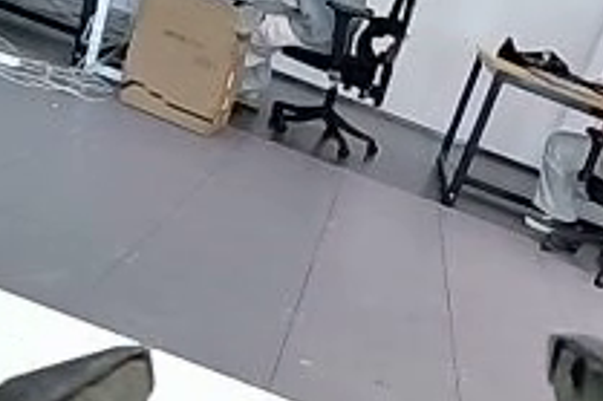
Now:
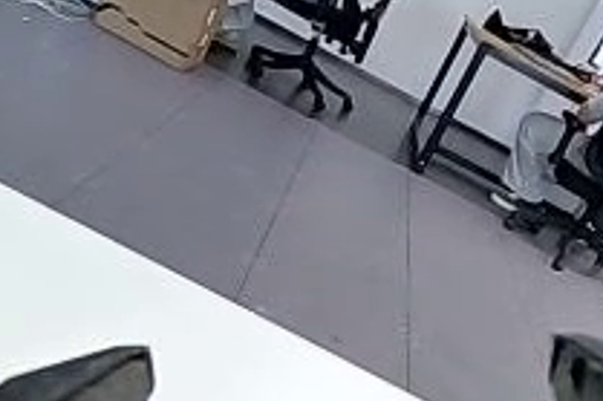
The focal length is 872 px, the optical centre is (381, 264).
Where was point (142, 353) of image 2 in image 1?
on the gripper
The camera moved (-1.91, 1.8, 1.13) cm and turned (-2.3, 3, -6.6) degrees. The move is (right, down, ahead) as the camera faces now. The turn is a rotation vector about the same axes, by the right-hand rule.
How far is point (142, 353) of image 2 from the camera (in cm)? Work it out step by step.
Same point in image 1: it moves with the camera, so can't triangulate
Depth by eye ≈ 9.9 cm
